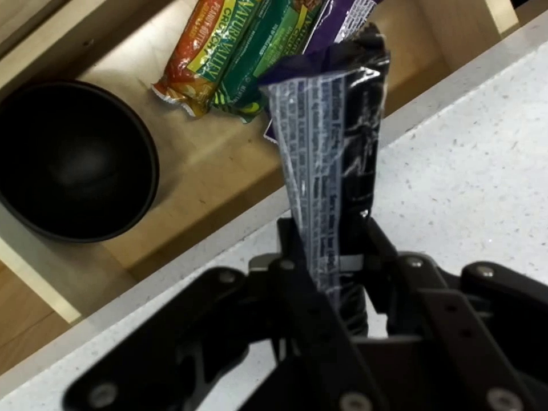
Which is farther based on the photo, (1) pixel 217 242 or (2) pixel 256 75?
(2) pixel 256 75

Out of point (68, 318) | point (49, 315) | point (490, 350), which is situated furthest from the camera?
point (49, 315)

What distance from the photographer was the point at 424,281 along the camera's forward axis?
0.115 meters

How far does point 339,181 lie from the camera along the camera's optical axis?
5.57 inches

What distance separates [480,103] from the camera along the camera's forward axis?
8.22 inches

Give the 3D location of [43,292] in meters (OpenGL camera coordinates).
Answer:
(-0.169, -0.064, -0.297)

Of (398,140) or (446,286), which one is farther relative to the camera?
(398,140)

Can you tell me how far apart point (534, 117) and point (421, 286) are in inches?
5.91

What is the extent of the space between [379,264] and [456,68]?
0.873 feet

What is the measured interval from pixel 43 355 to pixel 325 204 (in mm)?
232

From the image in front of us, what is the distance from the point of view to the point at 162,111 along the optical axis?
0.344 metres

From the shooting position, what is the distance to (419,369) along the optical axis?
0.288 ft

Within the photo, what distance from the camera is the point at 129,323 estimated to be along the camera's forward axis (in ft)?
0.782

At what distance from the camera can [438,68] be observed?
0.352 meters

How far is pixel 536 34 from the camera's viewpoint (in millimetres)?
214

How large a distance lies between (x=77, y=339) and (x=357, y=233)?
0.197 meters

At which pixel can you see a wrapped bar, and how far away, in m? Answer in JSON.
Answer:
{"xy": [319, 160], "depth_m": 0.137}

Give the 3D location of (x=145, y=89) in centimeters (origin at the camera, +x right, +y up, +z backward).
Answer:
(-10.6, 9.6, -33.6)
